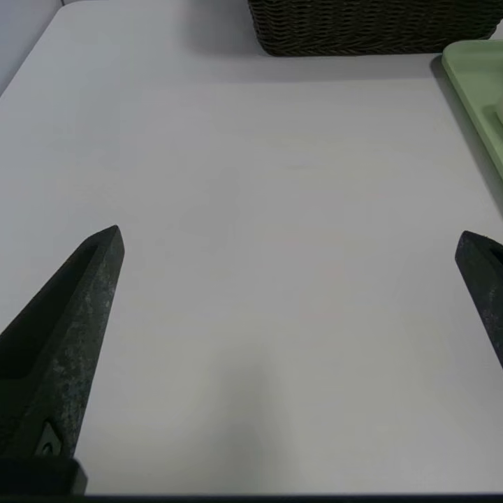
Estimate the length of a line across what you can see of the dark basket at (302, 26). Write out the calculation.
True size: about 23.5 cm
Edge pixels: (255, 27), (495, 27)
Apparent size = 495 - 255 = 240 px
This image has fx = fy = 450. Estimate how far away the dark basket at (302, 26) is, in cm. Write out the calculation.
Distance from the camera = focal length * true size / apparent size = 450 * 23.5 / 240 = 44.1 cm
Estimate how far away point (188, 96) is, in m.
0.419
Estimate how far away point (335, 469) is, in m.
0.209
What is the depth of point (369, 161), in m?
0.349
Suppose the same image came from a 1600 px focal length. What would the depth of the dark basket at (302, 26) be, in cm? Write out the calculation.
Distance from the camera = focal length * true size / apparent size = 1600 * 23.5 / 240 = 156.7 cm
